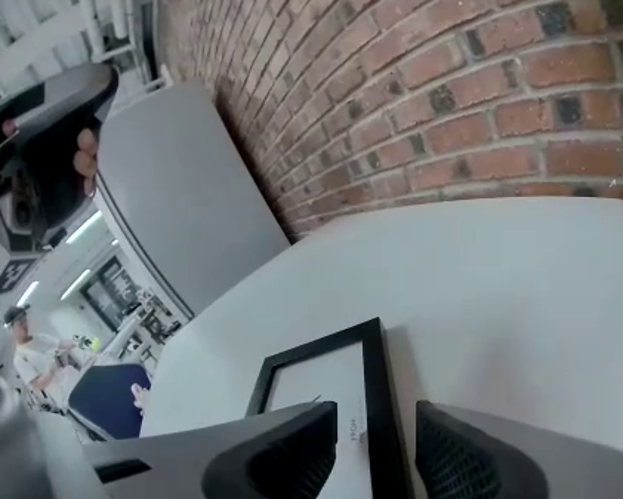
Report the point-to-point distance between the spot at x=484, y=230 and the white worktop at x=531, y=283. Estimated: 12.1 centimeters.
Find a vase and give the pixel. I can't see the vase here.
